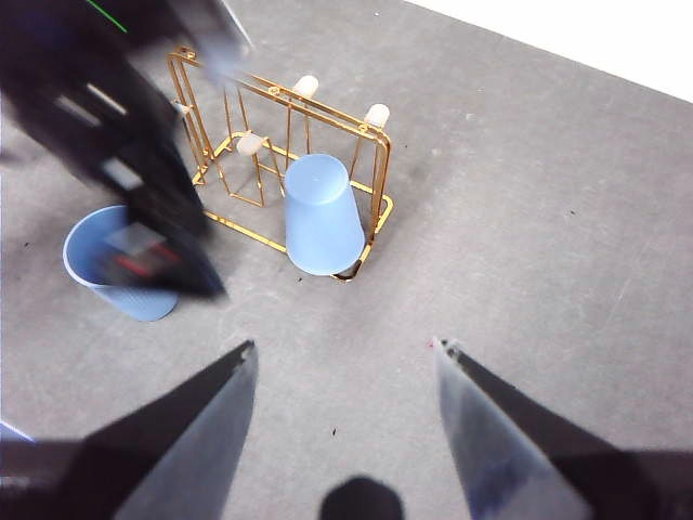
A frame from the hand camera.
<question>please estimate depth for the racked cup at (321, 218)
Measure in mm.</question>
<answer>It's about 418 millimetres away.</answer>
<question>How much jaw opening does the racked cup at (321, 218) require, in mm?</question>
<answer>Somewhere near 68 millimetres.</answer>
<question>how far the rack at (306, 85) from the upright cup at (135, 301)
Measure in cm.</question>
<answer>Around 26.8 centimetres, point to point.</answer>
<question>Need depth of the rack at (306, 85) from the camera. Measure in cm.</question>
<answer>Approximately 49.6 centimetres.</answer>
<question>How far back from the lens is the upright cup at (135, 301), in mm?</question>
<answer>Maybe 448 millimetres.</answer>
